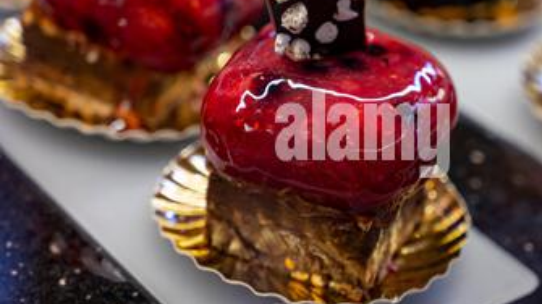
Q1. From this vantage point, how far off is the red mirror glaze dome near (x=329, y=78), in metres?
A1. 0.490 metres

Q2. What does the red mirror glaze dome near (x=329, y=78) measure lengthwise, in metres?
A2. 0.068 metres

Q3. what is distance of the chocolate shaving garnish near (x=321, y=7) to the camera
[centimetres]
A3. 49.0 centimetres

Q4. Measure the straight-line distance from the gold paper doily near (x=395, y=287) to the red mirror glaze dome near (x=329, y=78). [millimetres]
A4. 63 millimetres

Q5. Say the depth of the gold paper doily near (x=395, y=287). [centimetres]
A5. 50.9 centimetres

